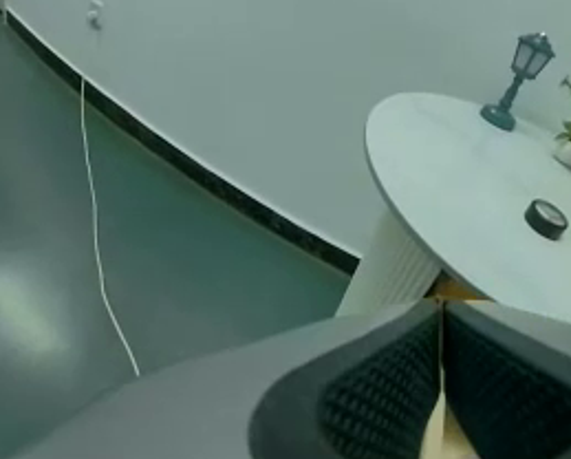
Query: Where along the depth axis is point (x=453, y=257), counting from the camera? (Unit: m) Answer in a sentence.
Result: Seen from the camera, point (x=453, y=257) lies at a depth of 0.244 m.
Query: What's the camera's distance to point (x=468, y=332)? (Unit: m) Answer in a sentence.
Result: The image puts point (x=468, y=332) at a depth of 0.090 m.
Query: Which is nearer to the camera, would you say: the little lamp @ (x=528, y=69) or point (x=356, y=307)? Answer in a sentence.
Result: Looking at the little lamp @ (x=528, y=69) and point (x=356, y=307), the camera sits closer to the little lamp @ (x=528, y=69).
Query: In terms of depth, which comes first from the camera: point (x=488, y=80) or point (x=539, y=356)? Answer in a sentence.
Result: Comparing point (x=488, y=80) with point (x=539, y=356), the nearer to the camera is point (x=539, y=356).
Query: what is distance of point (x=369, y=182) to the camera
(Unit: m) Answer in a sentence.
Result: The distance from the camera to point (x=369, y=182) is 0.953 m.
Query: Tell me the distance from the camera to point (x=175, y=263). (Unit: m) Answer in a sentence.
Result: The distance from the camera to point (x=175, y=263) is 1.143 m.
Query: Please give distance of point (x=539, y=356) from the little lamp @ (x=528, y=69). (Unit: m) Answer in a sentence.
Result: A straight line from point (x=539, y=356) to the little lamp @ (x=528, y=69) would be 0.571 m long.
